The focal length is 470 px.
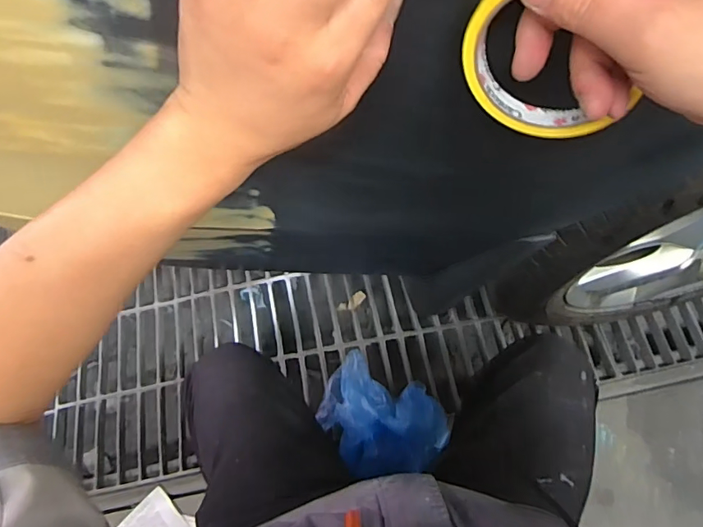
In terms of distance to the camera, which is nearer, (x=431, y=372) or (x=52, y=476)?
(x=52, y=476)

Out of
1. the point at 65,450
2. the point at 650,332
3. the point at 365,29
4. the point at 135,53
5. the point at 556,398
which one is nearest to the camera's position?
the point at 365,29

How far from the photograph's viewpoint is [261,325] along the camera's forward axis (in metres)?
1.02

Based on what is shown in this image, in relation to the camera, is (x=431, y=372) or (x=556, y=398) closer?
(x=556, y=398)

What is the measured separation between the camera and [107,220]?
0.25 meters

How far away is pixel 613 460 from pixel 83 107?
3.386ft

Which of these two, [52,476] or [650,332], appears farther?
[650,332]

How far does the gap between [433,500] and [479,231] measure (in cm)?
32.0

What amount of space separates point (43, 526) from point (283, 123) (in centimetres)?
23.6

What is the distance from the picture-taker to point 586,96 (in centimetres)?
23.1

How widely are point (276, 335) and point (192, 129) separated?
79.4cm

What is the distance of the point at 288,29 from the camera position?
20.3cm

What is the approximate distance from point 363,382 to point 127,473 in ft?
1.63

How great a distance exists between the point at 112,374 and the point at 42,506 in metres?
0.87

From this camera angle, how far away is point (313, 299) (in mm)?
1031

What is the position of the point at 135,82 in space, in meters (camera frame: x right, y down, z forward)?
(-0.129, -0.108, 0.281)

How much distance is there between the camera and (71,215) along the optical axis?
254mm

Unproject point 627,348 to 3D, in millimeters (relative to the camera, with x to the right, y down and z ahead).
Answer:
(601, 185, 1030)

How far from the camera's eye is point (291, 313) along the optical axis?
1.01m

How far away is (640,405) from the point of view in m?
0.95

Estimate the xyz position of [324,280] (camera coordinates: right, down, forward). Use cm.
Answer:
(-5.8, 3.7, 103.0)

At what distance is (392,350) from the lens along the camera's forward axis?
3.249ft

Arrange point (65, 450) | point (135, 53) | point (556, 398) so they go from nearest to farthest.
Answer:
point (135, 53) < point (556, 398) < point (65, 450)
